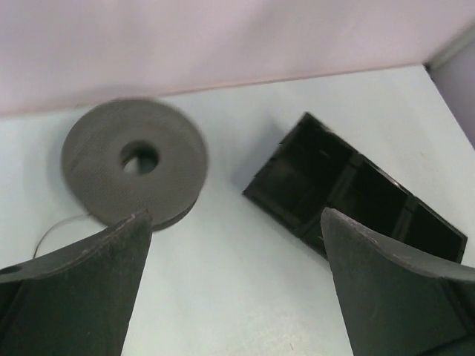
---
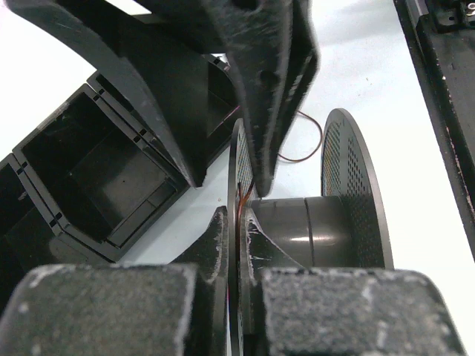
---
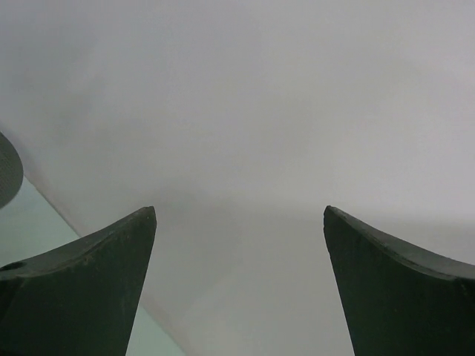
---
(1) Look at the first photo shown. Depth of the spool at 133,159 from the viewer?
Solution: Approx. 454 millimeters
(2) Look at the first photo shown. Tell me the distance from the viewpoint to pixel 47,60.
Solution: Approx. 383 millimeters
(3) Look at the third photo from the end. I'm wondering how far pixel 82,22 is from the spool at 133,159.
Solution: Approx. 193 millimeters
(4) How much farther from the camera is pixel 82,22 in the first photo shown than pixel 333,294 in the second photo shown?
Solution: 319 millimeters
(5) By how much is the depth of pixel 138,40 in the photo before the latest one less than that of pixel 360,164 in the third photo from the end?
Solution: 378 millimeters
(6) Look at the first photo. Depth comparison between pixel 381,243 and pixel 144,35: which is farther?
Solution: Pixel 144,35
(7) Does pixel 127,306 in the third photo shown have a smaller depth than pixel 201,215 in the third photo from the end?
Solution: Yes
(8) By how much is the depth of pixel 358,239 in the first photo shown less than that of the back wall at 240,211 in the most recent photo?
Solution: 370 millimeters
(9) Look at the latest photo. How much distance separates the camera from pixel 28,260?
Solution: Approx. 80 millimeters
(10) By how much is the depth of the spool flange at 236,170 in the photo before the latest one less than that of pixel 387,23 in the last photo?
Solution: 219 millimeters
